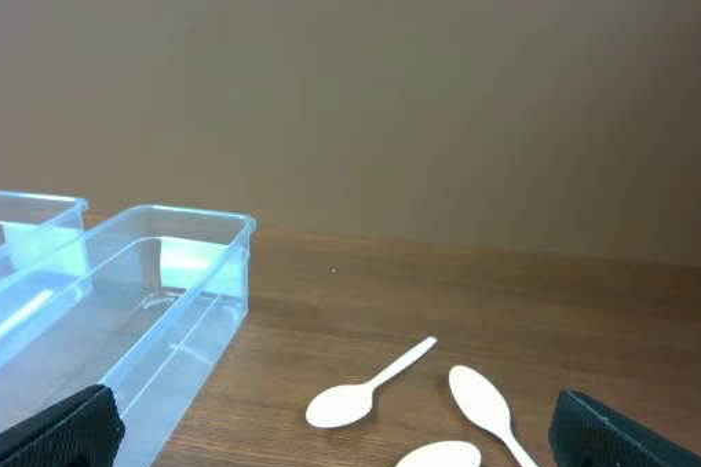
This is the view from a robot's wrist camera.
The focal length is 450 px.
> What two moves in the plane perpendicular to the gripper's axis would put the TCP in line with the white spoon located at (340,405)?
3 millimeters to the right, 179 millimeters down.
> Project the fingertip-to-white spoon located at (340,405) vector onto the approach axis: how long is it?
186 millimeters.
